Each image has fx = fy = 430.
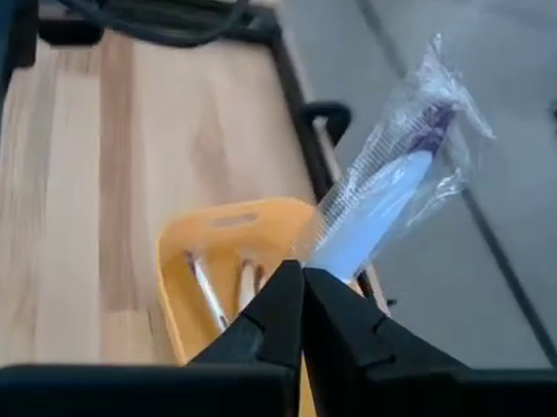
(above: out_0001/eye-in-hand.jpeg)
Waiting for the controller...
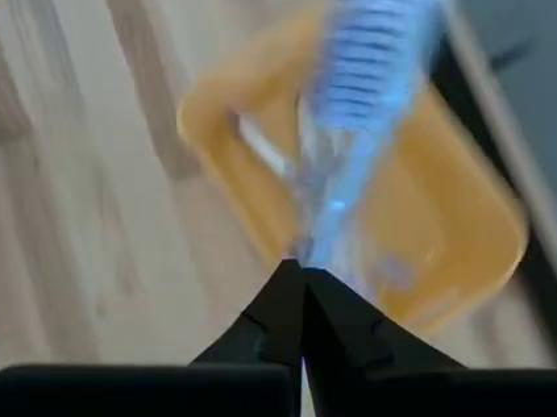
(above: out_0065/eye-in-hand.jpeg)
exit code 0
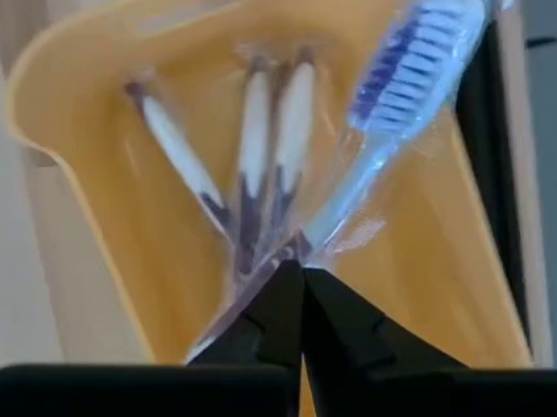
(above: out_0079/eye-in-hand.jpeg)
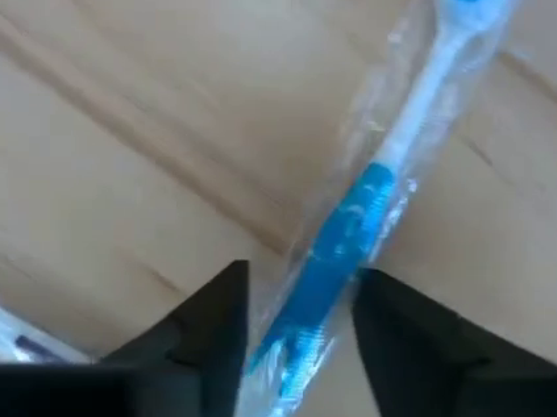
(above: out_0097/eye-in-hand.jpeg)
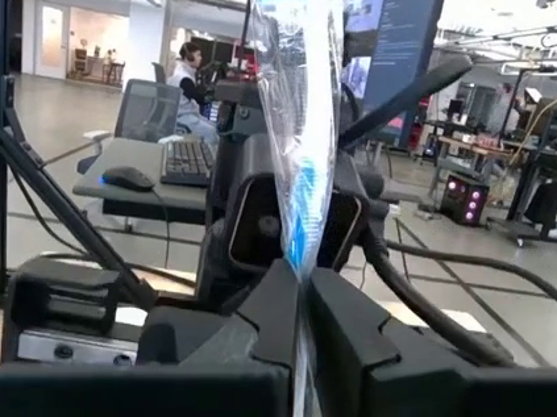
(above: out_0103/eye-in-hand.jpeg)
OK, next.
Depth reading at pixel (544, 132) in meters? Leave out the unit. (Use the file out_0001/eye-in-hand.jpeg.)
2.71

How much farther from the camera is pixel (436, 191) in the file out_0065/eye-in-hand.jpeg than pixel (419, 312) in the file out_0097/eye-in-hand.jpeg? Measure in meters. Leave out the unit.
0.23

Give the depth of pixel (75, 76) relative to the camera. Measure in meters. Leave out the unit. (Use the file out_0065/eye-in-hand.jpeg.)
0.35

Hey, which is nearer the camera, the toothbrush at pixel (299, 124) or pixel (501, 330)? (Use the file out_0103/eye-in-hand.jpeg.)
toothbrush at pixel (299, 124)

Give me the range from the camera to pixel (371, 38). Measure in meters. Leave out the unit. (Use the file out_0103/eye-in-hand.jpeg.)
0.89

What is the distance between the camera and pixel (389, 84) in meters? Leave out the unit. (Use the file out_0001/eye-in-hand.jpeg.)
2.35

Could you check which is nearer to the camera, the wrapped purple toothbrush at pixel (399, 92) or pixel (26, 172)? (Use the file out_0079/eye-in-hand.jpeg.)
wrapped purple toothbrush at pixel (399, 92)

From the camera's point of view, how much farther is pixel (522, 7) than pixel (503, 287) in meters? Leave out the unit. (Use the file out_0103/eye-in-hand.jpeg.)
1.31

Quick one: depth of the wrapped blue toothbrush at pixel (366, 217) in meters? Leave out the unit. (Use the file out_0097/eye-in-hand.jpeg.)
0.09

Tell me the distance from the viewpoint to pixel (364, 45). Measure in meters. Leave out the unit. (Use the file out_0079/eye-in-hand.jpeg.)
0.19

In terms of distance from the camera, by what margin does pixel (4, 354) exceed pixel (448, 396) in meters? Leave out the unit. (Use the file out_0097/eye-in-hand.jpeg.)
0.06

